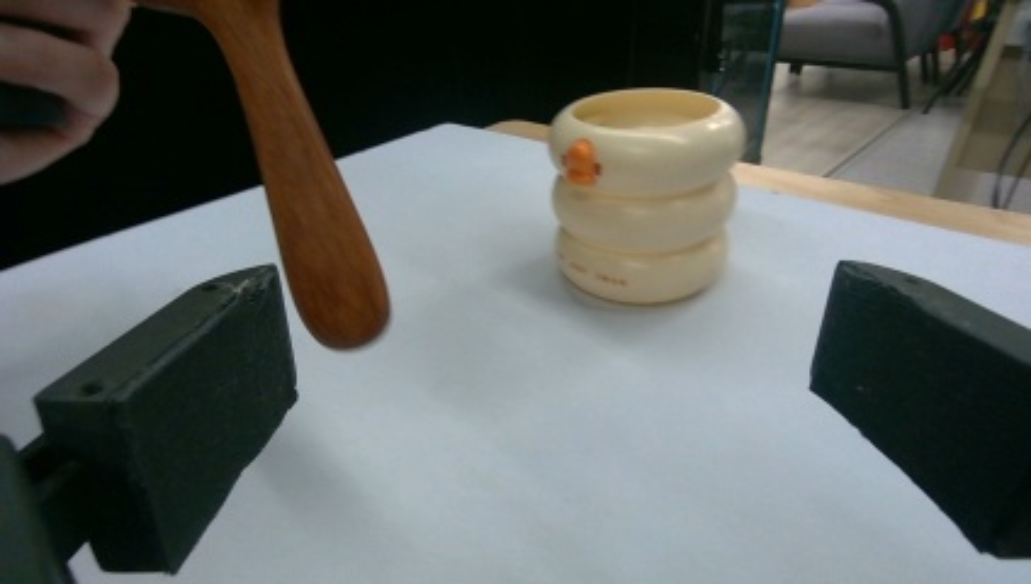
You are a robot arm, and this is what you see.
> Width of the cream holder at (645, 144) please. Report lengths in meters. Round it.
About 0.10 meters across.
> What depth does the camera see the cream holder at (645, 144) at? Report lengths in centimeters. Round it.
I'd say 25 centimeters.
